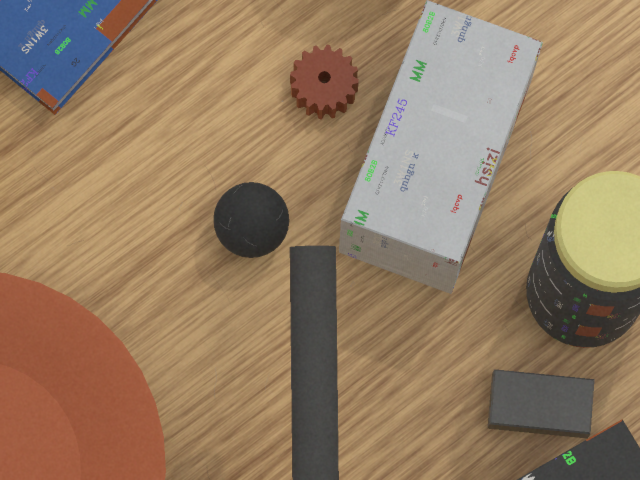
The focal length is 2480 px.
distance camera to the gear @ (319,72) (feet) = 4.3
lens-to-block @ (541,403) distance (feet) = 4.2
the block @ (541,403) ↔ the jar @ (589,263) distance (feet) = 0.4
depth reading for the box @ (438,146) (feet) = 4.1
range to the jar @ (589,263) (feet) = 3.8
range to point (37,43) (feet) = 4.4
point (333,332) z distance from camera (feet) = 3.8
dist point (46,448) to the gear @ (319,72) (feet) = 0.8
